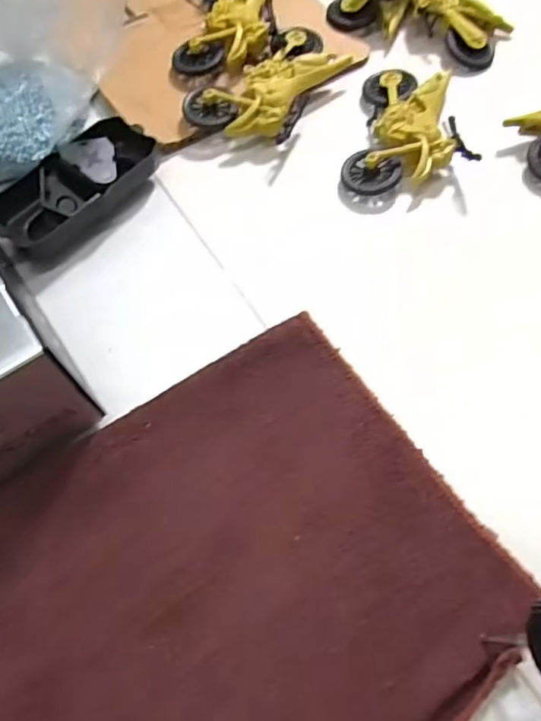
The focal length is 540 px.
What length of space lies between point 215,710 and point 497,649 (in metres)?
0.118

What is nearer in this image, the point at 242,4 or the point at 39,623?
the point at 39,623

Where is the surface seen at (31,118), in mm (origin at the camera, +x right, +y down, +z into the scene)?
(-157, -159, 354)

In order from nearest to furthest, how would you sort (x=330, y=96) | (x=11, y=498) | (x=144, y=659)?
1. (x=144, y=659)
2. (x=11, y=498)
3. (x=330, y=96)

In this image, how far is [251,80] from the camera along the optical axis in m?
0.369

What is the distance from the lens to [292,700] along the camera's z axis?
219 millimetres

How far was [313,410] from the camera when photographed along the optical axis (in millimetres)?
272

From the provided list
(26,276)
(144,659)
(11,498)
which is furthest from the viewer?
(26,276)

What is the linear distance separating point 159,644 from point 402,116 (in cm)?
33.4

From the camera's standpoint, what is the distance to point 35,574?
0.246 meters

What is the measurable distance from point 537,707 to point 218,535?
0.149 meters

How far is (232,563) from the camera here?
244mm

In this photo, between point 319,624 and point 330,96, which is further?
point 330,96

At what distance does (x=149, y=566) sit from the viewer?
24.5 centimetres

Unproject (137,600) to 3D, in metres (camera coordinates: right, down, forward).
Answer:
(-0.059, 0.107, 0.239)

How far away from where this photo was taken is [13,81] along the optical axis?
0.363 m

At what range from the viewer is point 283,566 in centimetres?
24.3

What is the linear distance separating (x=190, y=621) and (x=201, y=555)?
27mm

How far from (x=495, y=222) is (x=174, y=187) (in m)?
0.210

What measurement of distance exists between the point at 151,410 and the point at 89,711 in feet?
0.437

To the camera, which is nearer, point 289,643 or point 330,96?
point 289,643

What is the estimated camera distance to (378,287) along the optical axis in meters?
0.351

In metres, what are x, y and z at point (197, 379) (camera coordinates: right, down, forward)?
(-0.039, 0.010, 0.286)
